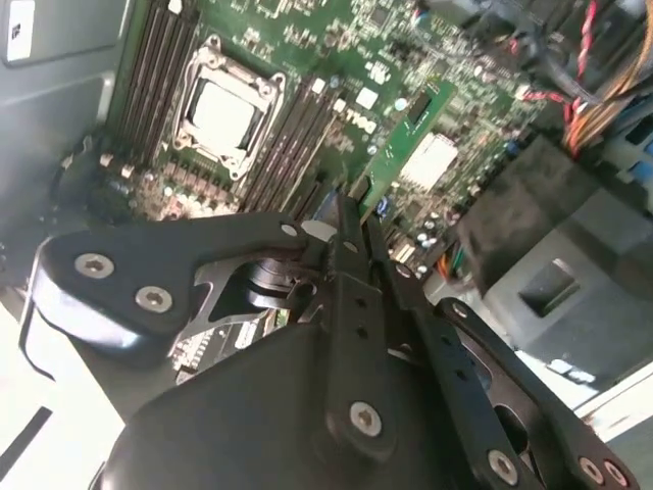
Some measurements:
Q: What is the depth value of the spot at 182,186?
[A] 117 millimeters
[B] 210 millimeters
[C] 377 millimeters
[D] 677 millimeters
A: C
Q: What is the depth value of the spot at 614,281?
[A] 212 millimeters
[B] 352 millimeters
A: A
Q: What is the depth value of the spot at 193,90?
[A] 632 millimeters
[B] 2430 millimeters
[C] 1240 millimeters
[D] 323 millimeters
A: D
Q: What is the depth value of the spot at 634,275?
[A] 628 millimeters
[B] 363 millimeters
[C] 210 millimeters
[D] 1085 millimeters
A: C
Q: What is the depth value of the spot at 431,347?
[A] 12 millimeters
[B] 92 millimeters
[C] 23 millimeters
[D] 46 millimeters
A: B
